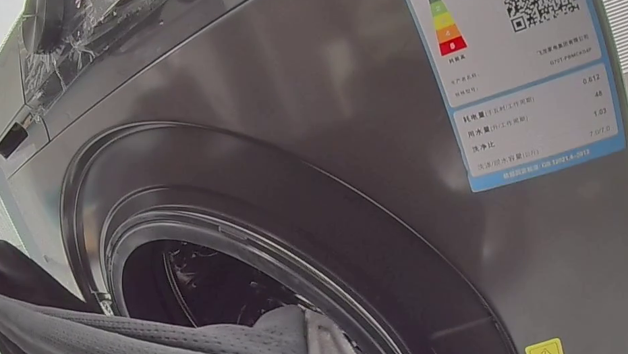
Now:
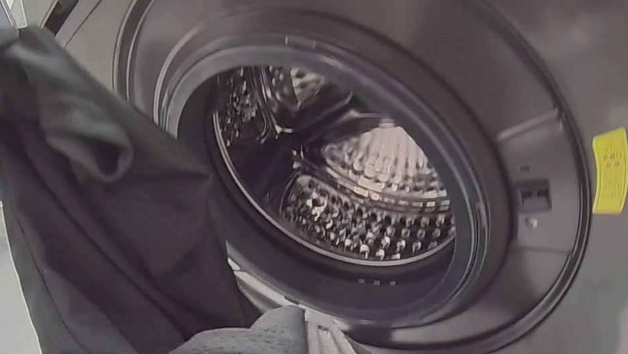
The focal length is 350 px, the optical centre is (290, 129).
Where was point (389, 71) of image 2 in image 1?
[320, 270]
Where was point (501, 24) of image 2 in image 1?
[431, 247]
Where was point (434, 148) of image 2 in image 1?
[367, 341]
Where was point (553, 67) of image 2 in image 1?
[485, 286]
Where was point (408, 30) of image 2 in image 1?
[337, 237]
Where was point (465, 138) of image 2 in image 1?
[398, 334]
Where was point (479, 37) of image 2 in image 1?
[409, 254]
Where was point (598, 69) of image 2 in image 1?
[533, 289]
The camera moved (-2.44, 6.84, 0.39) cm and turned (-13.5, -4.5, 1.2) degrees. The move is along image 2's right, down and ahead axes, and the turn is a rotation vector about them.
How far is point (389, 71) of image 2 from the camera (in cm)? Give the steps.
In image 1: (320, 270)
Lens distortion: too large to triangulate
Depth ≈ 20.3 cm
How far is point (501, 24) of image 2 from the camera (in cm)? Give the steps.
In image 1: (431, 247)
Lens distortion: too large to triangulate
Depth ≈ 15.2 cm
